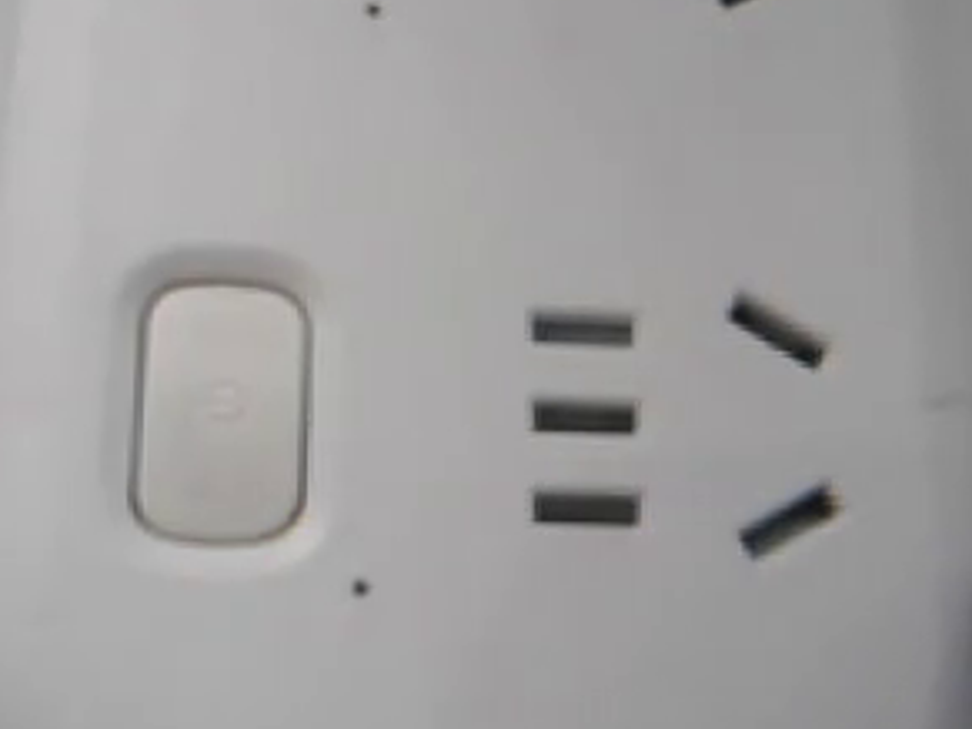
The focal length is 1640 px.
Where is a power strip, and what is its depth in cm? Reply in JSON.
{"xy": [482, 540], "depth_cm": 10.7}
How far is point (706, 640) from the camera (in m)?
0.108
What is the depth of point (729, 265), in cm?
11.6
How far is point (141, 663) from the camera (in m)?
0.103
